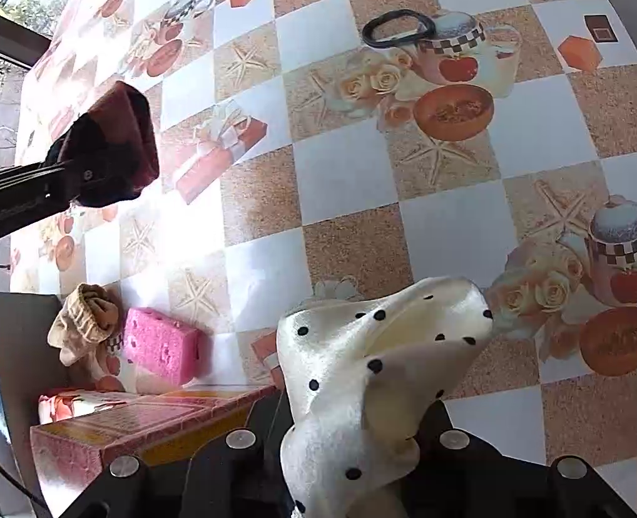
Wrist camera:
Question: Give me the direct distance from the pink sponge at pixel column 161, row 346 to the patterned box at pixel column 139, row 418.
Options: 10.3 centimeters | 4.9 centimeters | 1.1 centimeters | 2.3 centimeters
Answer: 10.3 centimeters

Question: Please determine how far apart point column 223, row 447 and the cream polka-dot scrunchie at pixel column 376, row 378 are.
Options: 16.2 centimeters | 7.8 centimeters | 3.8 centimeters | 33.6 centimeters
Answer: 3.8 centimeters

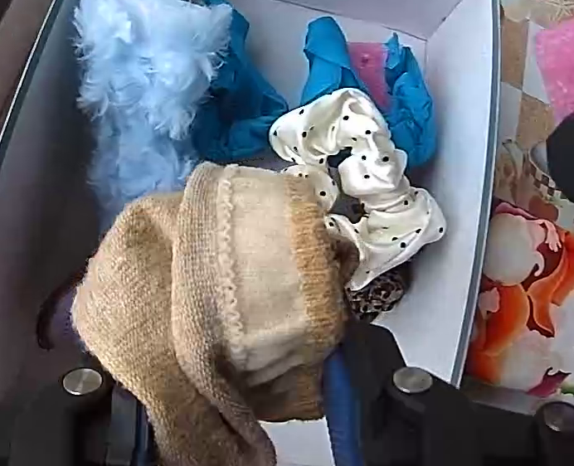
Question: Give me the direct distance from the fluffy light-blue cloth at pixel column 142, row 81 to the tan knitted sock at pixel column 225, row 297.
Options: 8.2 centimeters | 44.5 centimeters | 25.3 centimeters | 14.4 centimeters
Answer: 14.4 centimeters

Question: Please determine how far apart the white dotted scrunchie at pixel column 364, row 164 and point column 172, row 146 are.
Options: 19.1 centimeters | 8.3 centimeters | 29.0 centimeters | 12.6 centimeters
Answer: 8.3 centimeters

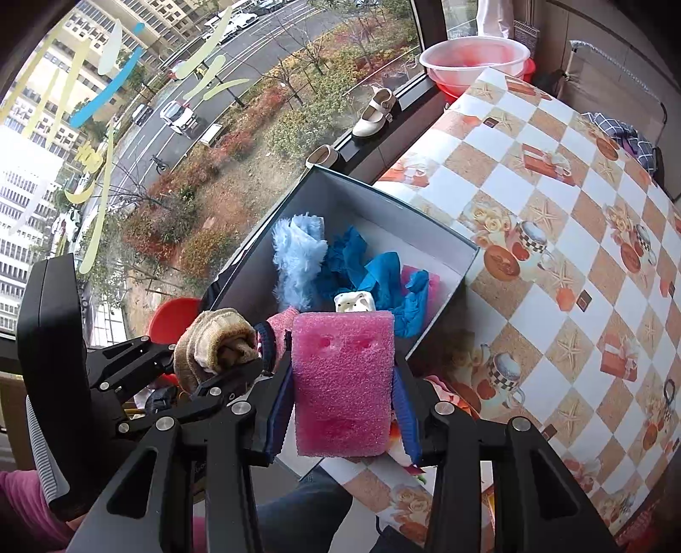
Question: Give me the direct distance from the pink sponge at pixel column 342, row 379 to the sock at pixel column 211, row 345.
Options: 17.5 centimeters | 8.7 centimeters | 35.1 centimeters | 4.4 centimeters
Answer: 8.7 centimeters

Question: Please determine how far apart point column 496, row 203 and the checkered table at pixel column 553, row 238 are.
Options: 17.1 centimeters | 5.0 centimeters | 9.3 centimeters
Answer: 9.3 centimeters

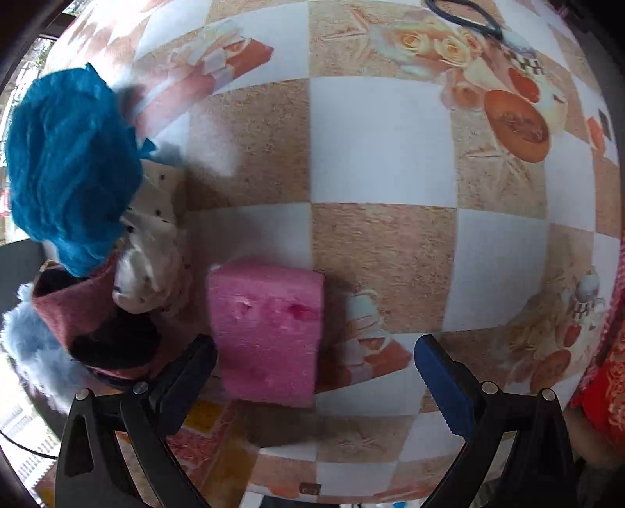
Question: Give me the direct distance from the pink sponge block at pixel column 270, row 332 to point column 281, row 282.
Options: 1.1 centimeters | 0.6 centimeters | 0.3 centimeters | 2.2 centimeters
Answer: 2.2 centimeters

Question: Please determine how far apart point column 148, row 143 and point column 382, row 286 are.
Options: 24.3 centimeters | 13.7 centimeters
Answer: 13.7 centimeters

